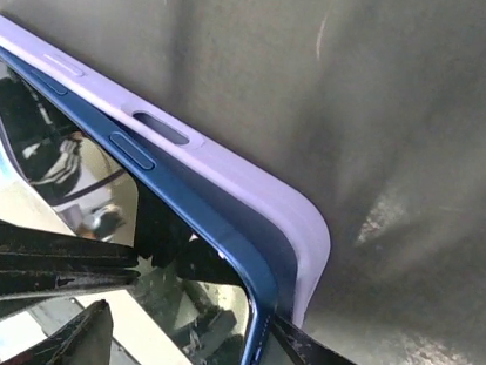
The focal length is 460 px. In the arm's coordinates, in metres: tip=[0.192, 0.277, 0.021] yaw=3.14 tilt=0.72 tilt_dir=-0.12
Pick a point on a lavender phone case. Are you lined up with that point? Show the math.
Lavender phone case: at (235, 175)
Where the gripper would land, going straight down: (183, 309)
Offset right in the image ≈ 0.011 m
Offset up in the image ≈ 0.054 m
Image right, in the arm's axes = (cos(yaw), sin(yaw)) = (cos(3.14), sin(3.14)) = (-1.000, 0.002)
Image up, in the arm's axes = (-sin(yaw), cos(yaw)) = (-0.002, -1.000)
Move = offset right × image right + offset up × image up = 0.011 × (-1.000, 0.002) + 0.054 × (-0.002, -1.000) = (-0.011, -0.054) m
Target = tip + move = (0.192, 0.277) + (-0.011, -0.054) = (0.181, 0.223) m
Length of the move = √((-0.011)² + (-0.054)²) = 0.055 m
Lined up (within 0.02 m)? 0.055 ≥ 0.02, so no
